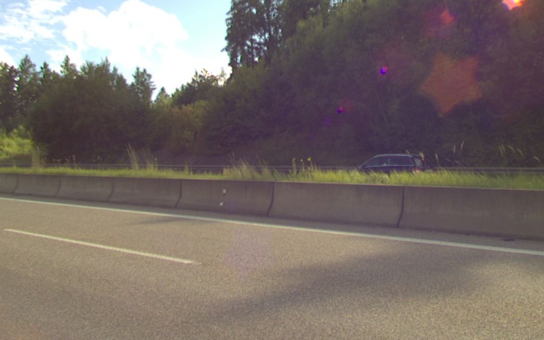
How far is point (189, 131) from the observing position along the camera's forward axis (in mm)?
54001

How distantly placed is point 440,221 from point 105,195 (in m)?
11.6

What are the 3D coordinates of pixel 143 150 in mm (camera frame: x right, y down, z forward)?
(-13402, -2081, 59756)

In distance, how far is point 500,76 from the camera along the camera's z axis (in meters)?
30.1

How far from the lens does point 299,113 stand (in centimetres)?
4630

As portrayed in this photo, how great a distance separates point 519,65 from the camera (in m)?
28.7

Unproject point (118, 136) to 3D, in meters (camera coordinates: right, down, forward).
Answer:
(-16.49, -3.46, 61.31)

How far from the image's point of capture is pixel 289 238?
32.6 ft

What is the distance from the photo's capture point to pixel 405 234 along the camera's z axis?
1022 cm

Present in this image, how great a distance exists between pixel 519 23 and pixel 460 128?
25.0 feet

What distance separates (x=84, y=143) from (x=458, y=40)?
4877 cm

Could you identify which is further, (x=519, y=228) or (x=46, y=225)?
(x=46, y=225)

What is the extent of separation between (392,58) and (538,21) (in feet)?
26.8

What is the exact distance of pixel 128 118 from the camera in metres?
60.3

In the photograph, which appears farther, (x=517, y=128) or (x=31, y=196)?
(x=517, y=128)

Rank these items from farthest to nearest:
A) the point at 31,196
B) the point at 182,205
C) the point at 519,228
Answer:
the point at 31,196 → the point at 182,205 → the point at 519,228

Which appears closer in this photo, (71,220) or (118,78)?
(71,220)

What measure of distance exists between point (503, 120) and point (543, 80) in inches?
133

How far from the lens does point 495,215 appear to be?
32.3ft

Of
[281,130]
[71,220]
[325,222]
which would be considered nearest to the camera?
[325,222]

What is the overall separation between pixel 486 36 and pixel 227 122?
2296 centimetres

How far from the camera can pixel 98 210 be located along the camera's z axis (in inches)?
637

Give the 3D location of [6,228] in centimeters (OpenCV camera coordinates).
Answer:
(-561, 120, 1221)
